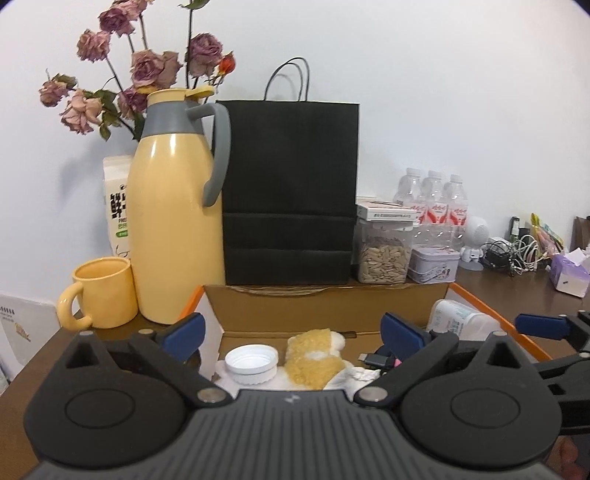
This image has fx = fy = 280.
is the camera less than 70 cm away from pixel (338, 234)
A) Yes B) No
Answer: A
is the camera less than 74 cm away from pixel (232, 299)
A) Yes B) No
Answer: A
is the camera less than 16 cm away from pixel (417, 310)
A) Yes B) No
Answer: B
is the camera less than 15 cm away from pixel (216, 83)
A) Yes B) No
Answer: B
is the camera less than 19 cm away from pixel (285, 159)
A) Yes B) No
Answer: B
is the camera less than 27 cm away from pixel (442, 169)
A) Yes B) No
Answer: B
